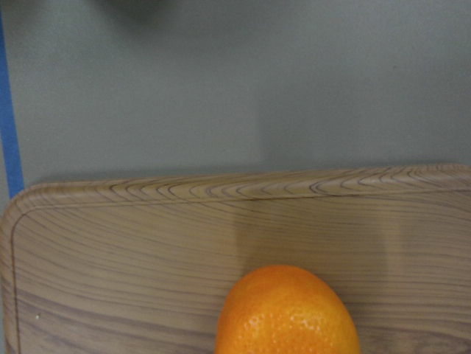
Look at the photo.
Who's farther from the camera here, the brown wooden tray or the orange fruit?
The brown wooden tray.

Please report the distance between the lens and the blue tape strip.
About 211 mm.

